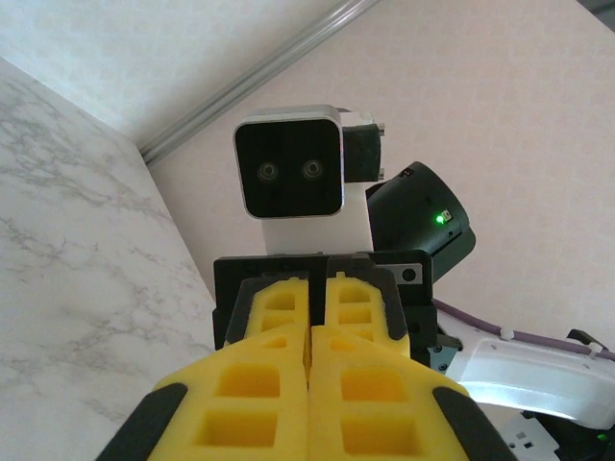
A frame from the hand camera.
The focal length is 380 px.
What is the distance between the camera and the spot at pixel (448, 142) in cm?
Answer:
75.3 cm
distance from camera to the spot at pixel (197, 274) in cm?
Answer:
74.5 cm
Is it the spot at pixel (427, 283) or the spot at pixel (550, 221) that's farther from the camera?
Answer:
the spot at pixel (550, 221)
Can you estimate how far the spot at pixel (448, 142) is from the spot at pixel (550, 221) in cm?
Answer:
23.7 cm
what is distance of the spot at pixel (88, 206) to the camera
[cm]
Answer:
54.3 cm
